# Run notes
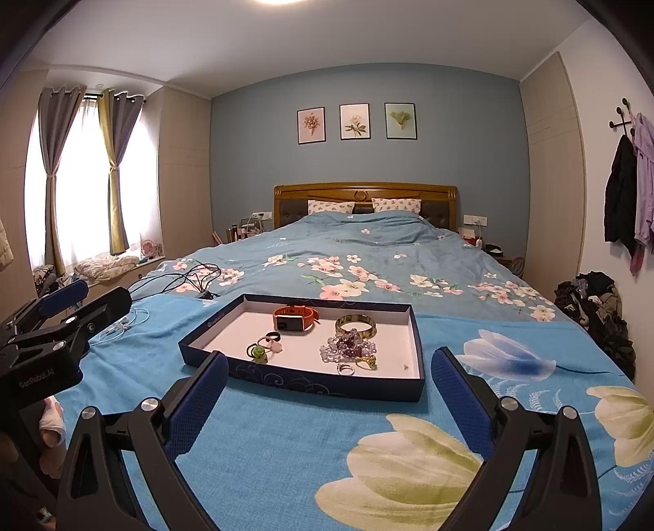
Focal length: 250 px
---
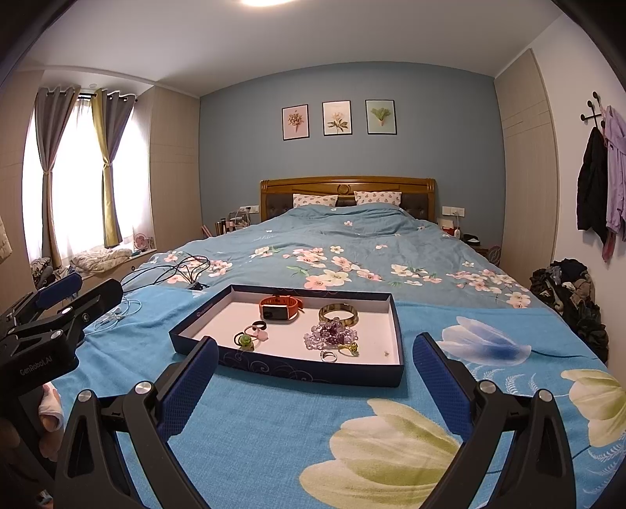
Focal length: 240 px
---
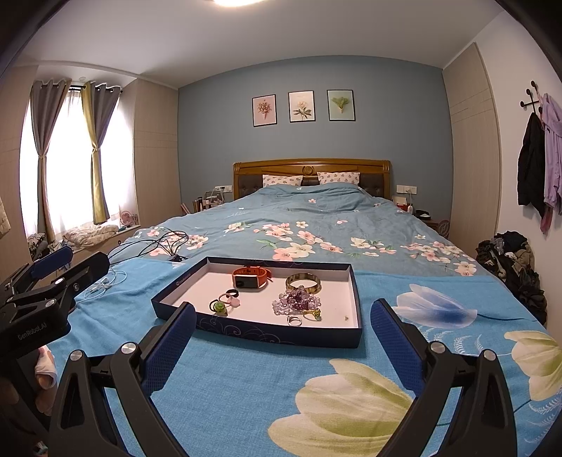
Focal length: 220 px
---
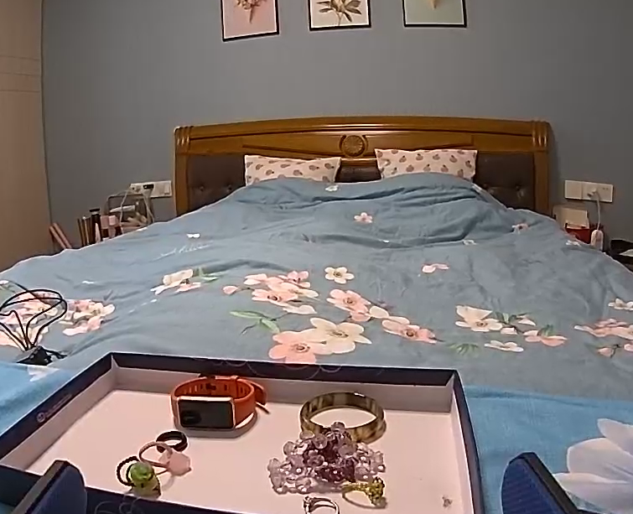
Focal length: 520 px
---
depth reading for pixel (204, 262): 109.4 cm
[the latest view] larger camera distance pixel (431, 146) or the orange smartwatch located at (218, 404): pixel (431, 146)
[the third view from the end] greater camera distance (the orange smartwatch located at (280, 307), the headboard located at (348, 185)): the headboard
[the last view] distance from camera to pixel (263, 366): 40.5 cm
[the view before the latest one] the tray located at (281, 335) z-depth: 23.7 cm
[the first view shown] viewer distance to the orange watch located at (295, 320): 36.7 cm
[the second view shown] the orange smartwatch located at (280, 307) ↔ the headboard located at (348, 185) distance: 208.4 cm
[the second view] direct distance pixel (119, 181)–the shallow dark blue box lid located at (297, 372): 279.9 cm
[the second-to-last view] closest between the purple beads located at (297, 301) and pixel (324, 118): the purple beads located at (297, 301)
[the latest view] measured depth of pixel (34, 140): 267.7 cm
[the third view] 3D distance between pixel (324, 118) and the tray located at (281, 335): 241.9 cm
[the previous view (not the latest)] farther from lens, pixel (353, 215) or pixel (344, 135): pixel (344, 135)
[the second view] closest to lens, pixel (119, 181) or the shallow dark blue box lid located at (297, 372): the shallow dark blue box lid located at (297, 372)
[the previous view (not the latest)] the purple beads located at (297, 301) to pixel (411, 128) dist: 249.6 cm
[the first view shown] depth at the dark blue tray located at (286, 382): 25.0 cm
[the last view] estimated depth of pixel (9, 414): 35.9 cm
